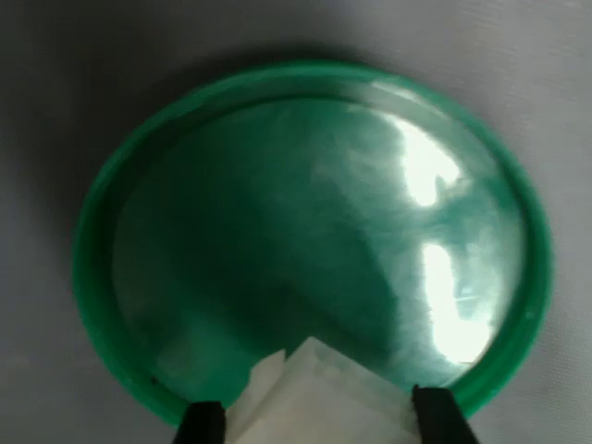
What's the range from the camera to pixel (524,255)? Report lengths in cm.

approximately 11.3 centimetres

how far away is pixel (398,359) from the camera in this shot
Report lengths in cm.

approximately 12.4 centimetres

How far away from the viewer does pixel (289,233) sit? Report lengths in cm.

approximately 11.3 centimetres

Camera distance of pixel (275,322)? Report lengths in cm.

approximately 12.2 centimetres

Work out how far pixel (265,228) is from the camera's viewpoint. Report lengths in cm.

approximately 11.3 centimetres

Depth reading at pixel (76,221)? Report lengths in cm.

approximately 11.5 centimetres

